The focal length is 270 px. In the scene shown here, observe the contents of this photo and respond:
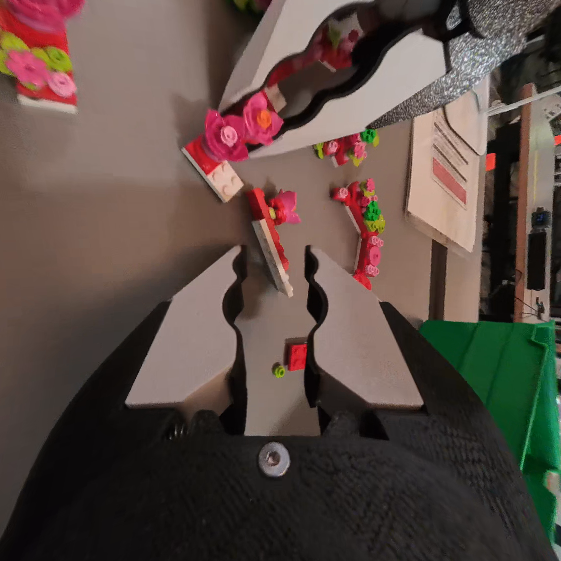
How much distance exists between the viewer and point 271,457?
54 mm

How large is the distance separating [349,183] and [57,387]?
217 mm

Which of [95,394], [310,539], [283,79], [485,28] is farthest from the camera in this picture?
[283,79]

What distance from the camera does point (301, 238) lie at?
0.18 meters

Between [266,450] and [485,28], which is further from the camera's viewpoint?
[485,28]

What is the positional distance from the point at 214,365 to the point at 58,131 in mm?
109

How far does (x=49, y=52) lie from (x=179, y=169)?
56 millimetres

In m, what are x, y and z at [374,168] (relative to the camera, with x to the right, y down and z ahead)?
(0.084, -0.100, 0.238)

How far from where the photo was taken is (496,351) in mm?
234

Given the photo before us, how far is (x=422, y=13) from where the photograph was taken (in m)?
0.12

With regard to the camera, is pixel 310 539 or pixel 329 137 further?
pixel 329 137

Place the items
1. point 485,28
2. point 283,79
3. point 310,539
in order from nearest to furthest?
1. point 310,539
2. point 485,28
3. point 283,79

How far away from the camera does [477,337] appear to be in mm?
256

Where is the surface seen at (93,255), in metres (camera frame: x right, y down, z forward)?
(-0.078, -0.011, 0.110)

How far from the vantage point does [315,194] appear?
0.629 feet

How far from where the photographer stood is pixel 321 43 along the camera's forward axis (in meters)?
0.17

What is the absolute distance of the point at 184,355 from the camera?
0.08 meters

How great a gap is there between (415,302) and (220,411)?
0.28 metres

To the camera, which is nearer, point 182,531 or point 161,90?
point 182,531

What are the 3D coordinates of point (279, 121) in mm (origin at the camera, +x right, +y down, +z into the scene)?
(-1, -81, 134)

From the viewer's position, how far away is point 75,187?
4.14 inches

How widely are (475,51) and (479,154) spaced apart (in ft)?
1.21

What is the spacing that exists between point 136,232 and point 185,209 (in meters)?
0.03
